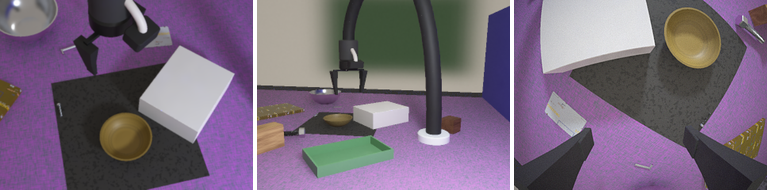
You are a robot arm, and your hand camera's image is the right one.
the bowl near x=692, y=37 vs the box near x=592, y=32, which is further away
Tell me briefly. The bowl lies farther out.
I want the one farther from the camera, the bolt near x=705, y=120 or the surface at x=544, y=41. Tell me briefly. The bolt near x=705, y=120 sits farther back.
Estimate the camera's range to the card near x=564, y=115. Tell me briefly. 18.8 cm or so.
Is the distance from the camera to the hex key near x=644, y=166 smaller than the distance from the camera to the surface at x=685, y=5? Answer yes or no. No
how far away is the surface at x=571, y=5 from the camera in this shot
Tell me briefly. About 10.6 cm from the camera.
